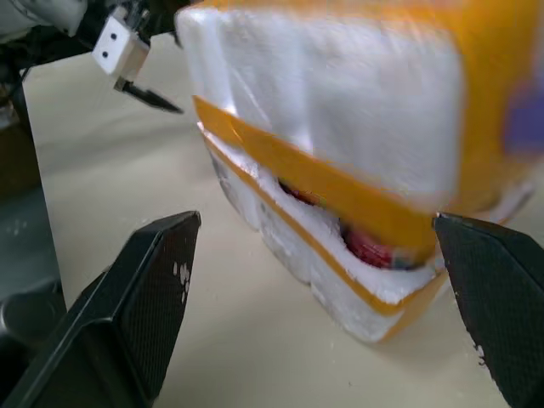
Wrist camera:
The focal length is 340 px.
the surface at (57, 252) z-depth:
14.4 in
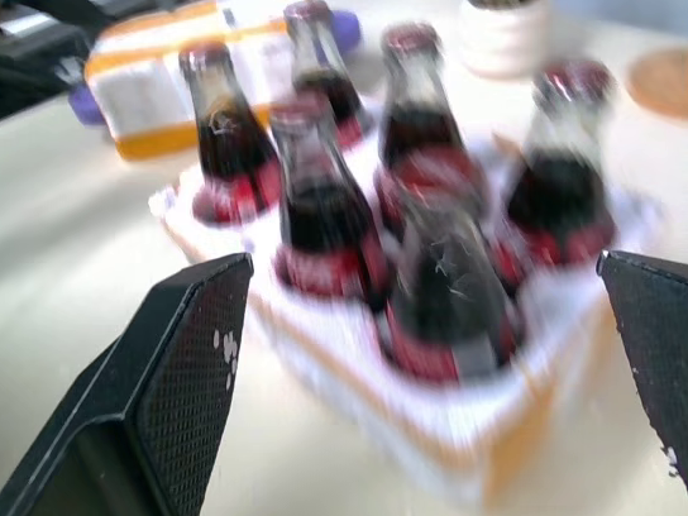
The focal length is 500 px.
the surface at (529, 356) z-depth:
7.8 in
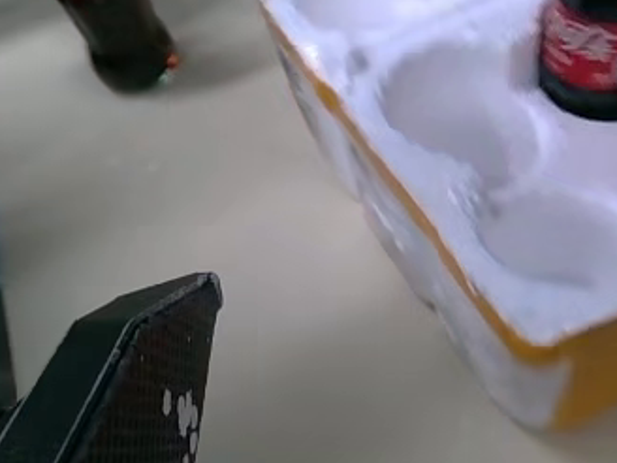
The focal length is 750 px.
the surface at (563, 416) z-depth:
11.0 in
